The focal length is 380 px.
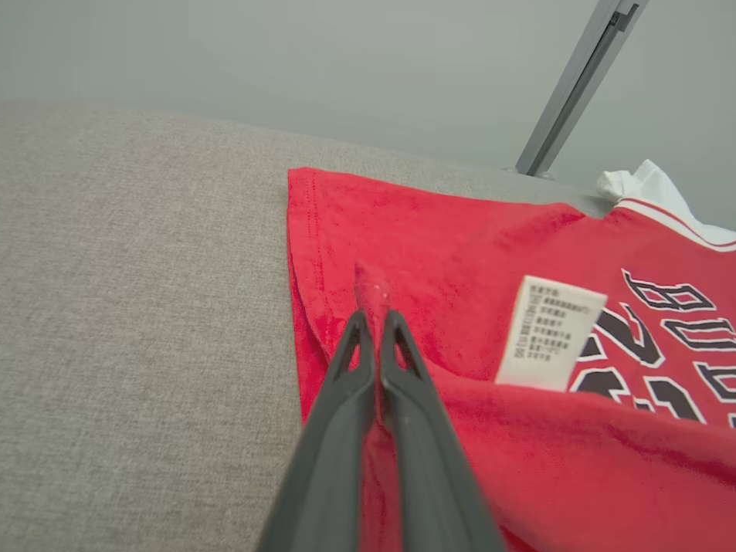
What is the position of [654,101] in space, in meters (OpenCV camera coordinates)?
(0.462, -0.283, 0.578)

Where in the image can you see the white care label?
(547,330)

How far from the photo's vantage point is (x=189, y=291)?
7.45 inches

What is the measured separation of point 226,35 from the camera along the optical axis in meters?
0.53

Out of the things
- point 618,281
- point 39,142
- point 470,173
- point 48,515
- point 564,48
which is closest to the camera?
point 48,515

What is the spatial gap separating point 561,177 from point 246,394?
0.70 metres

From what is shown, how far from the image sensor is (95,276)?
188 mm

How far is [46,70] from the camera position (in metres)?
0.56

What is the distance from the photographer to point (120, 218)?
0.22 meters

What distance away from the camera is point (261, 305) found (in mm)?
190

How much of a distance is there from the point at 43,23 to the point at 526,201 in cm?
67.6

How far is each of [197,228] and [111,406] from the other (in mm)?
110

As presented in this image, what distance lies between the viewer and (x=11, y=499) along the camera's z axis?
0.395ft

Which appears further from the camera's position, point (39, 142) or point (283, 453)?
point (39, 142)

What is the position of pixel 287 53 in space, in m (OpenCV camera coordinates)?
(-0.112, -0.314, 0.545)

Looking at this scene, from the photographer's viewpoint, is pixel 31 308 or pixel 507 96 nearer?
pixel 31 308

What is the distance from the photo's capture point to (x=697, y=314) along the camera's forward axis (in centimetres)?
23.5

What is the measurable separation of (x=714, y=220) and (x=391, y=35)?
29.12 inches
